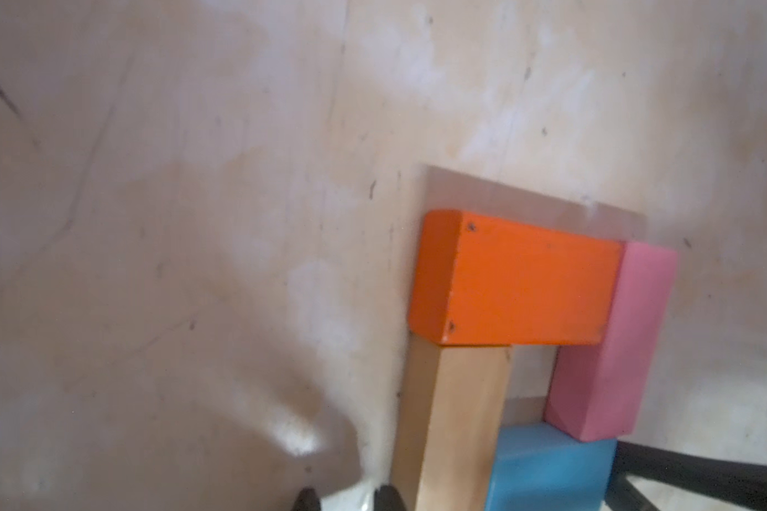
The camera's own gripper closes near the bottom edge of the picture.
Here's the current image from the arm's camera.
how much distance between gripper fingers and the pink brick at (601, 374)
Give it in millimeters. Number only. 87
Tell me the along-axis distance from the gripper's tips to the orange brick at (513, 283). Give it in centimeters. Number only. 2.1
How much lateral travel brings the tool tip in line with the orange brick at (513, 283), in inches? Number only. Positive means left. -1.6
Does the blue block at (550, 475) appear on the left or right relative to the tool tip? right
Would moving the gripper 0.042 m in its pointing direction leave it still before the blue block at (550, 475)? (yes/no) No.
